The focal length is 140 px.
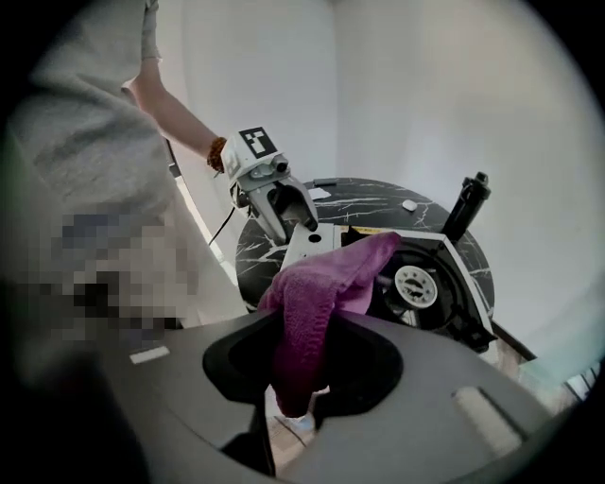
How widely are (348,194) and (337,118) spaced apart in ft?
2.65

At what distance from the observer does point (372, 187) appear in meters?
0.61

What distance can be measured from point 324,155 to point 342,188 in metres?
0.61

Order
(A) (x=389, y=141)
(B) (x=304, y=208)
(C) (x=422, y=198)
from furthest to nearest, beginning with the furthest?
1. (A) (x=389, y=141)
2. (C) (x=422, y=198)
3. (B) (x=304, y=208)

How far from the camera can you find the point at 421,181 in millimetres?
695

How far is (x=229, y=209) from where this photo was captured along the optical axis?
0.71m

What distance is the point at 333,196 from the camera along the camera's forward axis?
1.835ft

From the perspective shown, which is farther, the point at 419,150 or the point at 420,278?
the point at 419,150

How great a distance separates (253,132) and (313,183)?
0.50m

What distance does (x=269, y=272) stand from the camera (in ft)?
0.99

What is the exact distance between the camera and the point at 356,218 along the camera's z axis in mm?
433

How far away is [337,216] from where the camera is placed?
45.0 centimetres

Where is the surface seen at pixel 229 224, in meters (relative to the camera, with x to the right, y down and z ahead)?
(-0.432, -0.092, 0.762)

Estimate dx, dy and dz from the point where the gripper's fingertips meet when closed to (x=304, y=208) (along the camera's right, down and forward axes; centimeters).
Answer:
(0.8, -11.2, 14.8)

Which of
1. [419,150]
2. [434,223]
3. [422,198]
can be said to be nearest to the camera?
[434,223]

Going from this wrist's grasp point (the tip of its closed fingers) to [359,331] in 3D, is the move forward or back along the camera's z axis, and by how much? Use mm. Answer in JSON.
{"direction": "back", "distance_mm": 40}

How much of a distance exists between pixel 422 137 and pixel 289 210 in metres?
0.91

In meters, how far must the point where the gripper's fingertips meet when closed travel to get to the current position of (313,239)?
0.16

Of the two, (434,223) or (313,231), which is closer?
(313,231)

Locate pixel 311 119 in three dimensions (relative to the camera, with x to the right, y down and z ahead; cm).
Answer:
(5.0, -84.2, 81.5)

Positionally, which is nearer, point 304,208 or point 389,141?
point 304,208

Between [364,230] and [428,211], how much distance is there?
0.44 metres

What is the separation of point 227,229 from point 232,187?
64.9cm

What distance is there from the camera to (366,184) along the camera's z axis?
0.64 m

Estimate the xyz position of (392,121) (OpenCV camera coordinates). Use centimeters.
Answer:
(53.3, -71.9, 62.5)

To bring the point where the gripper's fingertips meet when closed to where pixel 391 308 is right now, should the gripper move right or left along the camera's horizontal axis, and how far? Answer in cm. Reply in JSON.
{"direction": "right", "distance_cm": 11.5}

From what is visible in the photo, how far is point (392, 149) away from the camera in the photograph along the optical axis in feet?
2.40
